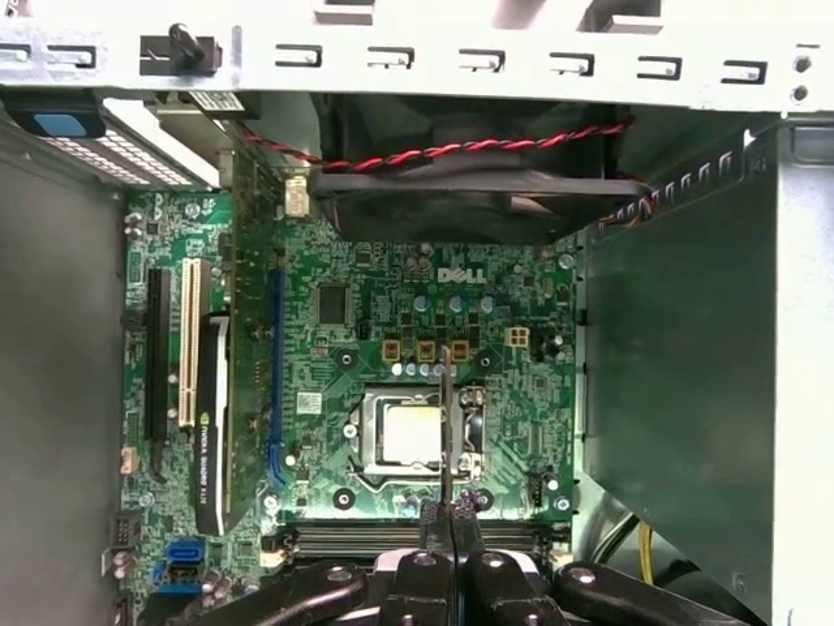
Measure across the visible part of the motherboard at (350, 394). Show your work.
True span: about 24.3 cm
Edge pixels: (123, 391), (573, 397)
Apparent span = sqrt((573 - 123)^2 + (397 - 391)^2) = 450 px
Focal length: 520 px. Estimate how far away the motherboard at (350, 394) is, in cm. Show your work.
Depth = focal length * true span / apparent span = 520 * 24.3 / 450 = 28.1 cm
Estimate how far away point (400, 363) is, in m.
0.279
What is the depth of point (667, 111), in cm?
13.1
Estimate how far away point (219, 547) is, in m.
0.273
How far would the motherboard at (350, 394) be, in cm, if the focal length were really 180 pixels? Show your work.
Depth = focal length * true span / apparent span = 180 * 24.3 / 450 = 9.7 cm
